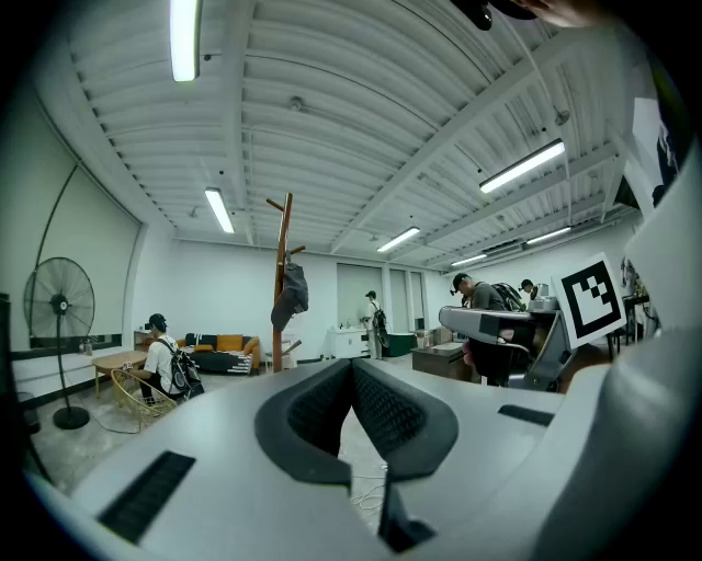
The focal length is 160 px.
Does the stand located at (284, 237) appear deeper in the image than point (426, 365)? Answer: No
So how far away from us is point (324, 203) in this picture? Use feet. Digits only. Answer: 10.6
Estimate the distance between the camera and point (274, 142). Use feet. Digits only. Answer: 5.8
Need depth of point (386, 333) from the camera. Use feet. Digits only. Answer: 15.3
Identify whichever of point (438, 335) and point (399, 144) lies farther from the camera. Answer: point (438, 335)
Looking at this photo, what's the depth of point (455, 347)? Use feet. Digits only. Answer: 6.5
How far apart are point (324, 203) and the stand located at (284, 237) in real space, point to point? Use feet. Digits only. Answer: 9.0
dist point (274, 142) to point (438, 335)? Use feet. Digits only. Answer: 12.3
